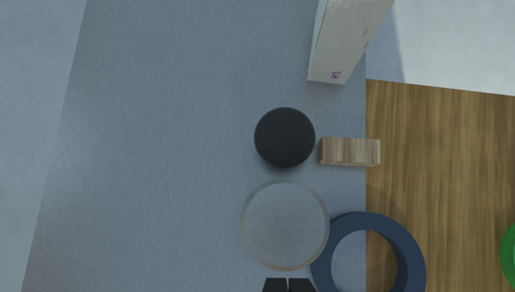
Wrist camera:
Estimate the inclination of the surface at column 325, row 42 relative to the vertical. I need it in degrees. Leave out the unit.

0

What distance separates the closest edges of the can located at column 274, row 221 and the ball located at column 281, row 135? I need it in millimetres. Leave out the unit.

18

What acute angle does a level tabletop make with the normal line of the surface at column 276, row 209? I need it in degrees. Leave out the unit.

90

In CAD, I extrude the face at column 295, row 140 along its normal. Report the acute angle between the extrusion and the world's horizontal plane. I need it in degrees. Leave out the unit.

66

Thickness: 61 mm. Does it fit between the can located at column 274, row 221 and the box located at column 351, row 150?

no

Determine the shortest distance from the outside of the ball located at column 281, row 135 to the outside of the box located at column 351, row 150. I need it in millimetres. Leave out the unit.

9

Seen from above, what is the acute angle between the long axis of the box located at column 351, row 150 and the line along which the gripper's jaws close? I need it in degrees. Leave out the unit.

4

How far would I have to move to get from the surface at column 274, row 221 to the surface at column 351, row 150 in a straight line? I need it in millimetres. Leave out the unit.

145

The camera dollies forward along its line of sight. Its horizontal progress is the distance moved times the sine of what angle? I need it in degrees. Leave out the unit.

12

